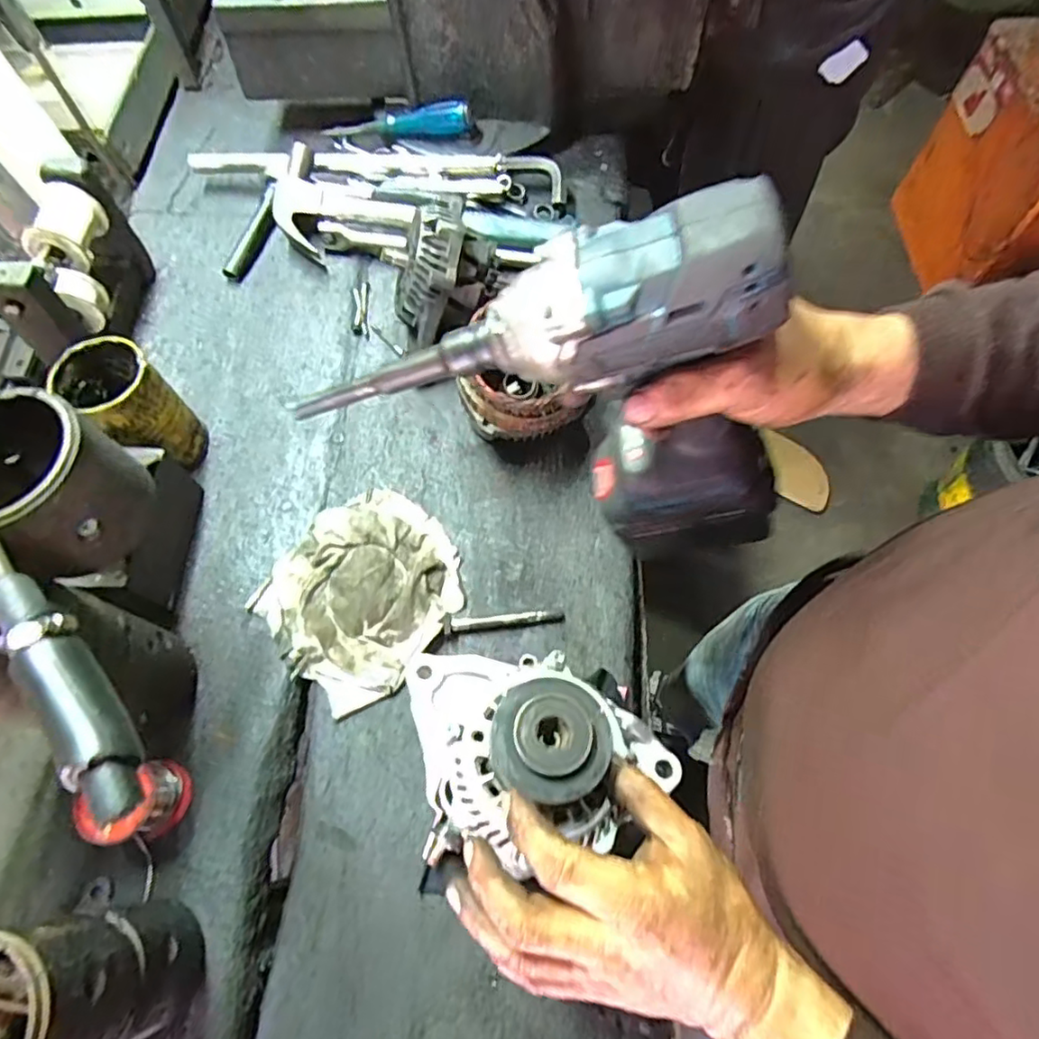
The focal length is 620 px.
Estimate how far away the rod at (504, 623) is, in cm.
52.9
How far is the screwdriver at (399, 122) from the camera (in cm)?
71.0
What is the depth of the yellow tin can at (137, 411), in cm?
54.4
